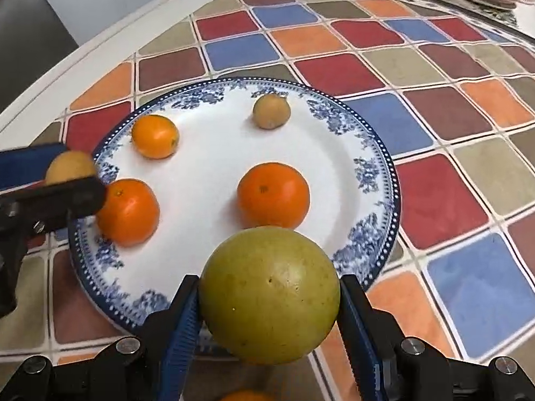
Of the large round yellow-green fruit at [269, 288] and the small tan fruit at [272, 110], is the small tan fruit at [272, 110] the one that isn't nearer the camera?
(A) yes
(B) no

(A) yes

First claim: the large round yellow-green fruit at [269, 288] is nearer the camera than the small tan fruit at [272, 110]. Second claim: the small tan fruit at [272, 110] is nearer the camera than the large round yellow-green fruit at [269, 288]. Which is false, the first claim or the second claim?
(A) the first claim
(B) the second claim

(B) the second claim

